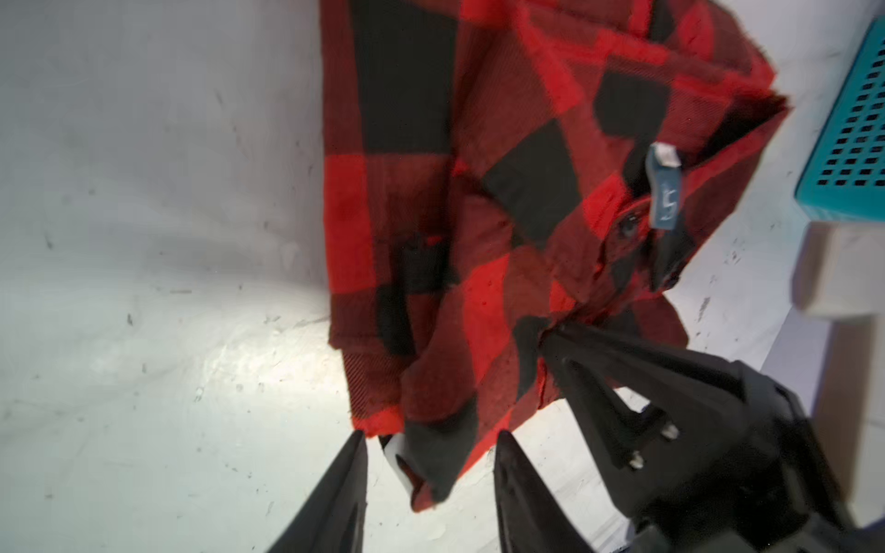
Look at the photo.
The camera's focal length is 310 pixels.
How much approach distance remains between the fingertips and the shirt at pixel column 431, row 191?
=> 47 millimeters
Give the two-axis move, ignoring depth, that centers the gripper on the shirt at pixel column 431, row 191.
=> 1 millimeter to the left; 63 millimeters up
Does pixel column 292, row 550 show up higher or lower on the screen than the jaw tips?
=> lower
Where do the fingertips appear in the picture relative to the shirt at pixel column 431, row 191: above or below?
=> below
